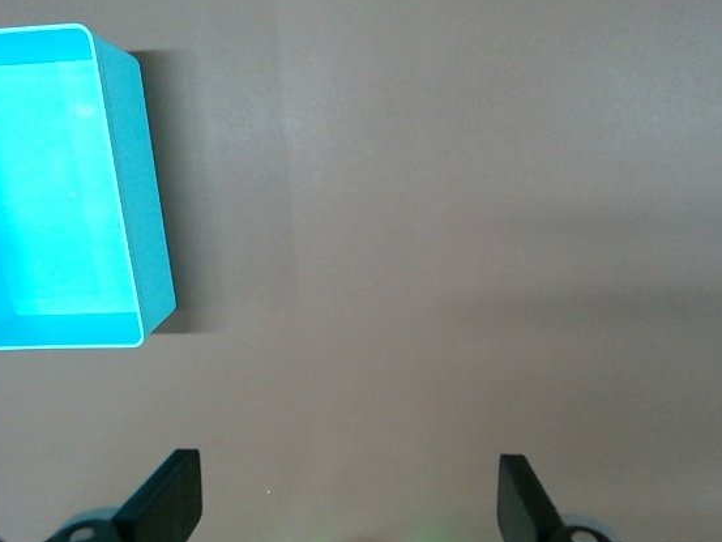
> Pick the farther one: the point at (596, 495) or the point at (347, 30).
The point at (596, 495).
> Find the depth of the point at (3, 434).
717 mm.
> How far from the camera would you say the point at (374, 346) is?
634 mm.
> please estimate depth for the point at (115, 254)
646 mm.
